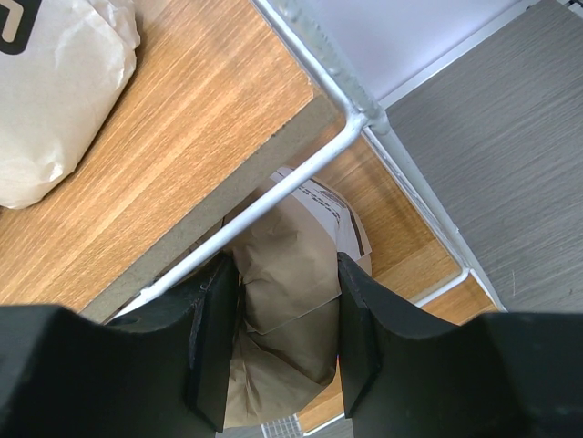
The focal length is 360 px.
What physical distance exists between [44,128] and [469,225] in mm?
445

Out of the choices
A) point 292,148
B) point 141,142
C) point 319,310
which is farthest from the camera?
point 319,310

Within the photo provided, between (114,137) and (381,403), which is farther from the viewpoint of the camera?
(114,137)

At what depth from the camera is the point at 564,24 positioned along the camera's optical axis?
45.5 cm

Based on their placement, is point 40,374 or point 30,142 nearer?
point 40,374

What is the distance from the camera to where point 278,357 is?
0.396ft

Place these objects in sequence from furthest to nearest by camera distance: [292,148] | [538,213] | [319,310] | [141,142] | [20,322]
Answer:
[538,213] → [319,310] → [141,142] → [292,148] → [20,322]

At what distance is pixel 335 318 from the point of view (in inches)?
4.81

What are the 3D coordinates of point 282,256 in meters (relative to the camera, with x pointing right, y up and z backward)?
(-0.003, -0.012, -0.115)

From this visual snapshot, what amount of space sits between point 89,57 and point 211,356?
3.65 inches

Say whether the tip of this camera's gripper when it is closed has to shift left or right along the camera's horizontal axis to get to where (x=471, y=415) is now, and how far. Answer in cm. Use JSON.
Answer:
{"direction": "right", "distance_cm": 2.5}

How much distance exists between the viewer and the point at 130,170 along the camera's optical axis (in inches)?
3.72

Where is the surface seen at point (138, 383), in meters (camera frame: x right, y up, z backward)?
(-0.024, -0.026, -0.055)

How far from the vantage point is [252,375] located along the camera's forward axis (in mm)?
119

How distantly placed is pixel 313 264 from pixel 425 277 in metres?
0.112

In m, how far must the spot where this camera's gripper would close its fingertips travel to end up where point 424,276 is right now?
0.096

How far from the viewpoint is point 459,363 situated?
0.046 m

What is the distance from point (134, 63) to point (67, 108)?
0.080 feet

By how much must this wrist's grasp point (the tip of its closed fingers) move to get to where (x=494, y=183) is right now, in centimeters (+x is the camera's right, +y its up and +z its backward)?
(25.2, 6.1, -28.9)

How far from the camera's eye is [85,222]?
10.1 cm

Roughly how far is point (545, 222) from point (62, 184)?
455mm

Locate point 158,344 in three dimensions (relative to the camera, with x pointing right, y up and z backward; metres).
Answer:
(-0.023, -0.021, -0.059)

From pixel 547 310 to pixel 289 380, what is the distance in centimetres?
37.8

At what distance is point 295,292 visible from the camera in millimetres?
116

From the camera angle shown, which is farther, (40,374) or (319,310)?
(319,310)

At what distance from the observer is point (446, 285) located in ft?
0.636

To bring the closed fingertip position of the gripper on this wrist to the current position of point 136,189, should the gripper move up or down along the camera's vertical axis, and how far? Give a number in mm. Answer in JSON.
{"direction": "up", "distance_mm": 25}
